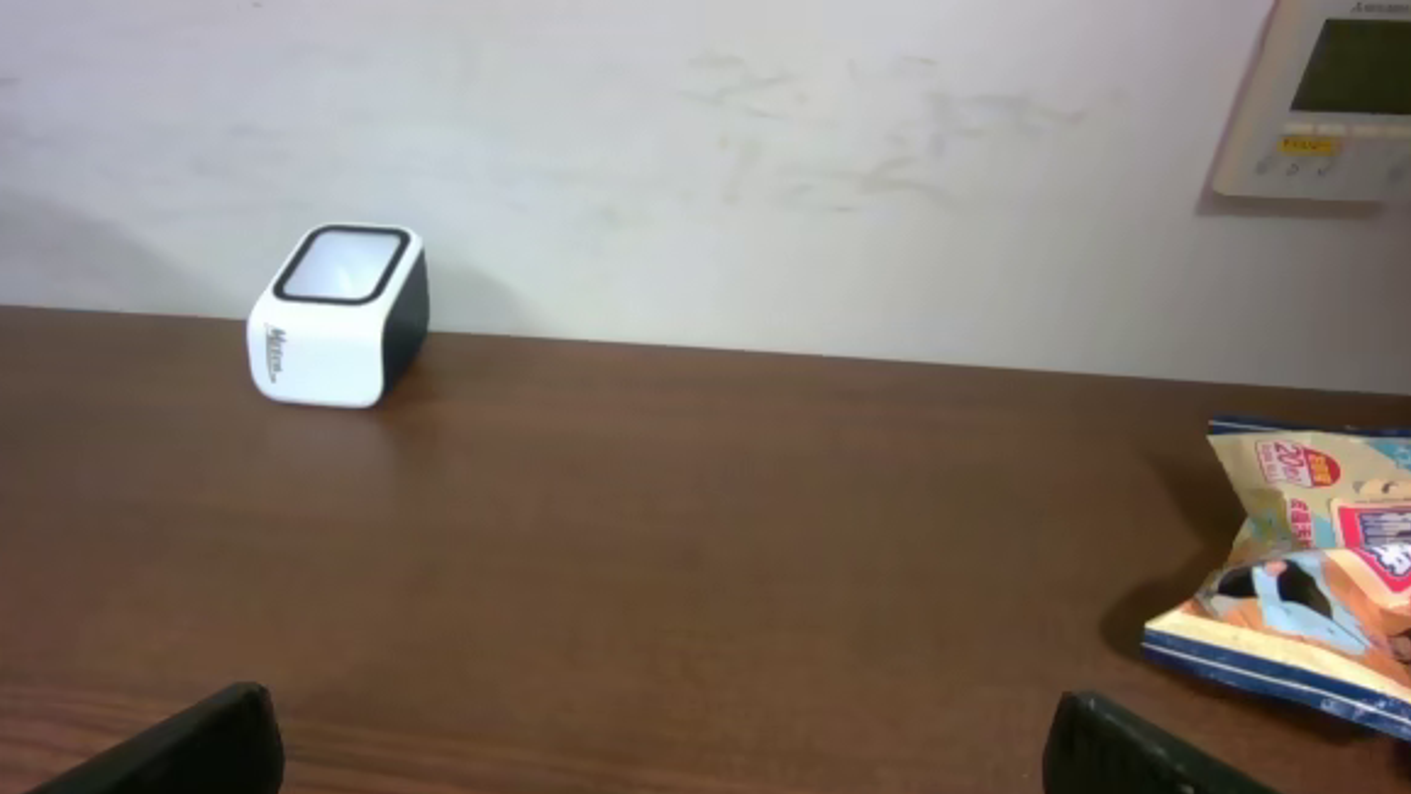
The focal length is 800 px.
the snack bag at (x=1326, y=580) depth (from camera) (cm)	34.1
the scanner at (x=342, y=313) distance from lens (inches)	19.7
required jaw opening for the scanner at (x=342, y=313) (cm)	11.9
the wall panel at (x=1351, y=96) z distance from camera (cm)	51.6
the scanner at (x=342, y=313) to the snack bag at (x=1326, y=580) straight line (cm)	53.5
